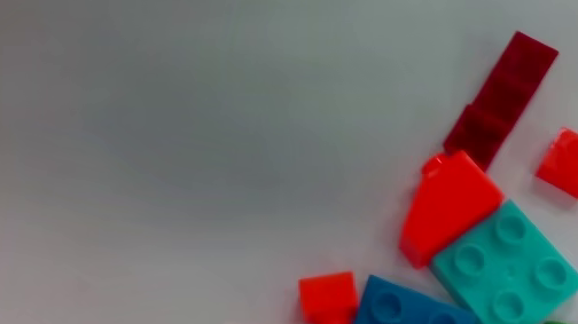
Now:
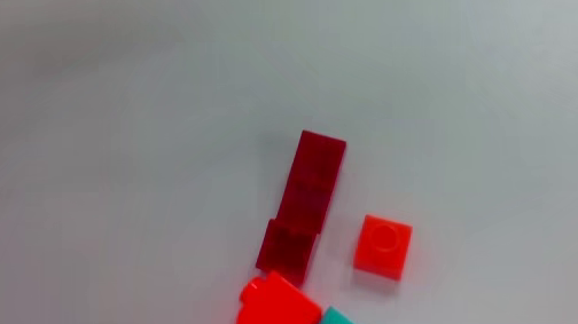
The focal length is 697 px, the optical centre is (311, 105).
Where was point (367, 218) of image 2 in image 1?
[563, 129]
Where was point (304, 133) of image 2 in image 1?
[517, 33]
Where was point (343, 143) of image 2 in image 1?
[555, 52]
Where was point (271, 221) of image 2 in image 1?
[467, 106]
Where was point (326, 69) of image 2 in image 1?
out of view
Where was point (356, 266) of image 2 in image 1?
[537, 174]
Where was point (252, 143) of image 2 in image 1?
[457, 35]
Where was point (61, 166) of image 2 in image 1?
[273, 13]
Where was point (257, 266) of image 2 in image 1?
[444, 145]
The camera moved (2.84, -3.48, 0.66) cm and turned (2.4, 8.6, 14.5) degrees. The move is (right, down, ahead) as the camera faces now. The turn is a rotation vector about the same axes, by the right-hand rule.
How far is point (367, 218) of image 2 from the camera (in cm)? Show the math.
Match in image 1: (563, 129)
Lens distortion: small
Without the rotation = (563, 129) rotated by (-2.4, -8.6, -14.5) degrees = (453, 108)
Disparity in y = 108 - 218 = -110 px
Pixels from centre = 108 - 105 = 3 px
Depth = (focal length × move down - pixels from centre × move ahead) / disparity = (697 × (-3.48) - 3 × 0.66) / (-110) = (-2425.56 - 1.98) / (-110) = -2427.54 / (-110) = 22.1 cm
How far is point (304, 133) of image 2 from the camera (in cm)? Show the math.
Match in image 1: (517, 33)
Lens distortion: small
Without the rotation = (517, 33) rotated by (-2.4, -8.6, -14.5) degrees = (388, 29)
Disparity in y = 29 - 133 = -104 px
Pixels from centre = 29 - 105 = -76 px
Depth = (focal length × move down - pixels from centre × move ahead) / disparity = (697 × (-3.48) - (-76) × 0.66) / (-104) = (-2425.56 - (-50.16)) / (-104) = -2375.4 / (-104) = 22.8 cm
